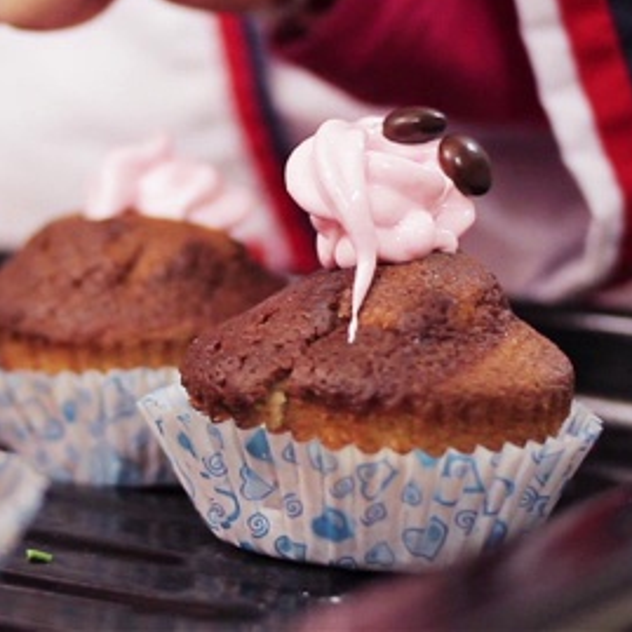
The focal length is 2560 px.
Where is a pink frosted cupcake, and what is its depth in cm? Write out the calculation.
Pixel: (377, 377)
Edge pixels: (344, 565), (424, 113)
Size in pixels = √((424 - 344)² + (565 - 113)²) = 459 px
Real size ≈ 7.2 cm
Depth = focal length × real size / size in pixels = 2560 × 7.2 / 459 = 40.2 cm
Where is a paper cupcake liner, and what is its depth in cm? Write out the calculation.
Pixel: (362, 489)
Edge pixels: (179, 480), (555, 503)
Size in pixels = √((555 - 179)² + (503 - 480)²) = 377 px
Real size ≈ 6.0 cm
Depth = focal length × real size / size in pixels = 2560 × 6.0 / 377 = 40.7 cm
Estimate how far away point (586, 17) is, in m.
0.473
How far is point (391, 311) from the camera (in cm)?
40.0
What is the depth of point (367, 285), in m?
0.402
